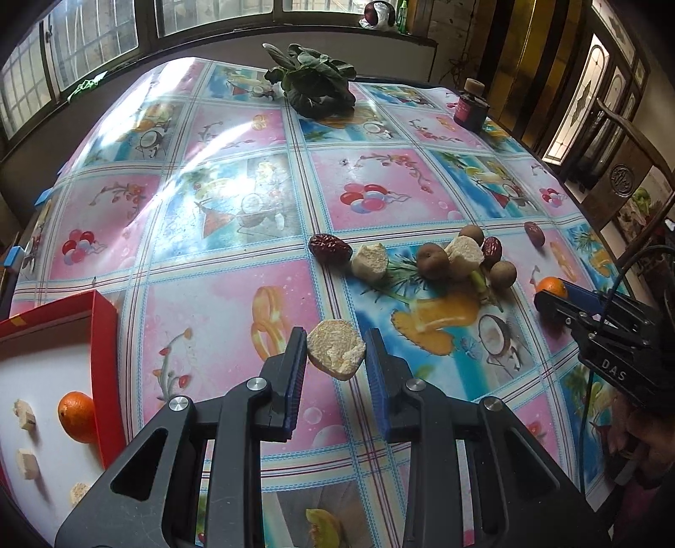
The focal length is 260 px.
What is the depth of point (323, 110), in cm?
32.1
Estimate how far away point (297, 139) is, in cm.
28.2
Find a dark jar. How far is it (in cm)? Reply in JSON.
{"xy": [471, 108], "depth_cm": 33.1}
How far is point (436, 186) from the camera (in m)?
0.248
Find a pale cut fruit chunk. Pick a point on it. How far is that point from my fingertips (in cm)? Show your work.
Where the fingertips would meet: pixel (333, 342), depth ≈ 13.1 cm
Pale cut fruit chunk: pixel (336, 352), depth ≈ 11.1 cm
Ahead = object depth - fingertip depth = 11.1 - 13.1 = -2.0 cm
Right of the fingertips ≈ 0.1 cm
Down from the fingertips ≈ -0.1 cm
Distance = sqrt(ahead^2 + right^2 + down^2) = sqrt((-2.0)^2 + 0.1^2 + (-0.1)^2) = 2.0 cm
